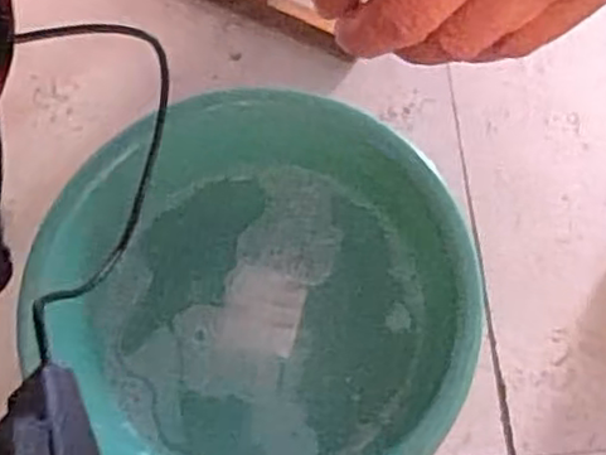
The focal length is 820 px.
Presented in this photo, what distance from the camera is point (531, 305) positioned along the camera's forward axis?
0.720m

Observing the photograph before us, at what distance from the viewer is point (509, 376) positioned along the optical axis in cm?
70.4

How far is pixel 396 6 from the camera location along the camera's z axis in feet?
0.728

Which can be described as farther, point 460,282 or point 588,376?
point 588,376

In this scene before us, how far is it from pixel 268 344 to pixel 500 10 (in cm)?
51.2

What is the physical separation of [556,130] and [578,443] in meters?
0.289

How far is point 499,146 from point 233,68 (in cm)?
26.9

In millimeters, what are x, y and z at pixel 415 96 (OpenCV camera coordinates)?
(110, -127, 785)

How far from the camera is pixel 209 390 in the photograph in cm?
69.8

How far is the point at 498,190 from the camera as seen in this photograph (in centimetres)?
75.4

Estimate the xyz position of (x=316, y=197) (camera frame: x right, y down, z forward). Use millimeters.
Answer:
(14, -27, 720)

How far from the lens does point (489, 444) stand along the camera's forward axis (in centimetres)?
68.6

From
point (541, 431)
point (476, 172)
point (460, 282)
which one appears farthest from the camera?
point (476, 172)

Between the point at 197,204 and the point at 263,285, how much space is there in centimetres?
9.5

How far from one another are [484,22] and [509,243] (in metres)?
0.534

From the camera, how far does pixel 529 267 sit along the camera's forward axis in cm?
73.0

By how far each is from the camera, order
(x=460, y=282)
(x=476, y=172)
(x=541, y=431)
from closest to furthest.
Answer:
(x=460, y=282)
(x=541, y=431)
(x=476, y=172)

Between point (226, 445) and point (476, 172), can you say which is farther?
point (476, 172)

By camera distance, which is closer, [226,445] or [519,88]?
[226,445]

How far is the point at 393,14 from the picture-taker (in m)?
0.223

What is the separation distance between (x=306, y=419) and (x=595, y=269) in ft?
0.944

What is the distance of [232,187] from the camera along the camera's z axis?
0.739 metres

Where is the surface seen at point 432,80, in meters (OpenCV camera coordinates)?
(0.128, -0.144, 0.788)
